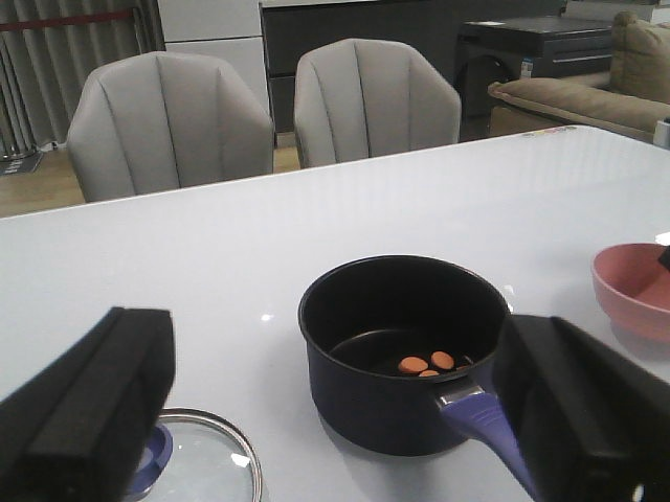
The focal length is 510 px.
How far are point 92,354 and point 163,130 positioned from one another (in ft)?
4.412

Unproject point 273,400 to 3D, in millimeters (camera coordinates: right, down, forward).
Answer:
(-55, 152, 453)

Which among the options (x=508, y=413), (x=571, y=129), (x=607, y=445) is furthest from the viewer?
(x=571, y=129)

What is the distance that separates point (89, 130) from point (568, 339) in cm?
128.8

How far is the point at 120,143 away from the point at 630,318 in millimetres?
1176

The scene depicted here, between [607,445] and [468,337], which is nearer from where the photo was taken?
[607,445]

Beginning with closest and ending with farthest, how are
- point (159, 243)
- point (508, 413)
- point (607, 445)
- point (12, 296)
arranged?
point (607, 445), point (508, 413), point (12, 296), point (159, 243)

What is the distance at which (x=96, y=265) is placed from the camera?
2.236 feet

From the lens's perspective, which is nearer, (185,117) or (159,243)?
(159,243)

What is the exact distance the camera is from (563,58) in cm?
200.7

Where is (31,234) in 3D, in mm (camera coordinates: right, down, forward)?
(-451, 10, 769)

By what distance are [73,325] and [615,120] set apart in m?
1.539

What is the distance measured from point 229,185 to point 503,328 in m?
0.845

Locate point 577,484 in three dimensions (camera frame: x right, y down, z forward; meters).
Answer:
(0.034, 0.036, 0.073)

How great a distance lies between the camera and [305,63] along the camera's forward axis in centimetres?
138.7

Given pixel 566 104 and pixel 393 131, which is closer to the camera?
pixel 393 131

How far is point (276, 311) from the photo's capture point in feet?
1.870

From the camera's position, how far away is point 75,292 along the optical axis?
0.627 meters

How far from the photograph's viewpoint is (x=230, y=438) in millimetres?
414

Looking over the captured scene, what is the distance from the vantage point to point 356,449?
1.325 feet

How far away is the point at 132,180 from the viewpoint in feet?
4.290

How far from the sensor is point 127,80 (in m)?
1.280

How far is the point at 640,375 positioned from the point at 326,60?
1409 millimetres
